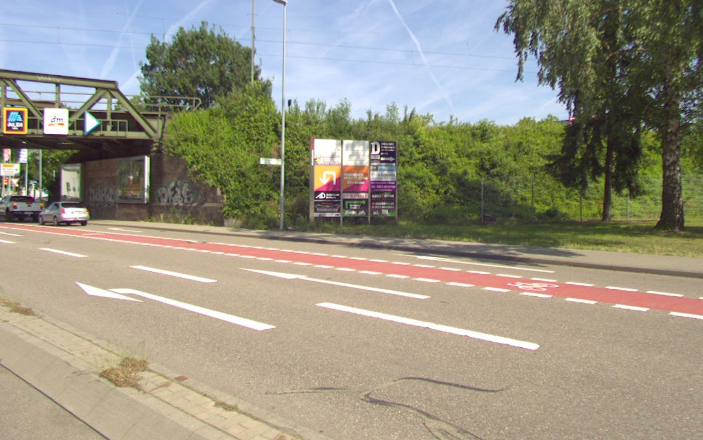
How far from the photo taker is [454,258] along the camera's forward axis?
14802mm

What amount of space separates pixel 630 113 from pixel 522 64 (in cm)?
978

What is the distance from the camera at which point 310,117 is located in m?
33.0

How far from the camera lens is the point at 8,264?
11.7 meters

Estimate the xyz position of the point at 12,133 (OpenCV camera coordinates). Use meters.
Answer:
(-19.91, -4.91, 31.11)

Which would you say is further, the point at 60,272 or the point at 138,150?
the point at 138,150

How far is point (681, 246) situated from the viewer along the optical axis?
15185 mm

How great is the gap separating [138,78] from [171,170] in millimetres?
22779

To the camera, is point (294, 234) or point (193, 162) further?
point (193, 162)

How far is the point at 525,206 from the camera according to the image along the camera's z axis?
95.4ft

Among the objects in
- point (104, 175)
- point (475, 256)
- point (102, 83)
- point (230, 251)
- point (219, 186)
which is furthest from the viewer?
point (104, 175)

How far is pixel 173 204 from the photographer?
30.5 m

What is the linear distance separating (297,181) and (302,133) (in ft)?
14.3

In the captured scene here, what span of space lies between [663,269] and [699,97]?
845cm

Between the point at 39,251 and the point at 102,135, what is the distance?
62.9 ft

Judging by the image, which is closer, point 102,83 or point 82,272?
point 82,272

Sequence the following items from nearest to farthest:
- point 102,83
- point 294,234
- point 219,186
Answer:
1. point 294,234
2. point 219,186
3. point 102,83

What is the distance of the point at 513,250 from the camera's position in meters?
15.6

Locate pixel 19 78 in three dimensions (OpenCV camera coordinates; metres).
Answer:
(-19.75, -8.20, 31.30)

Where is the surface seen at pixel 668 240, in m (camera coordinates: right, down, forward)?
(9.78, 0.59, 16.47)

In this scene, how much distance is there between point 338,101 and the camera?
33.5m

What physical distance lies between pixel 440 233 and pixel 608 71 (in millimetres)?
7924

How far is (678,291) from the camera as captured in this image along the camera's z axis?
9.42m
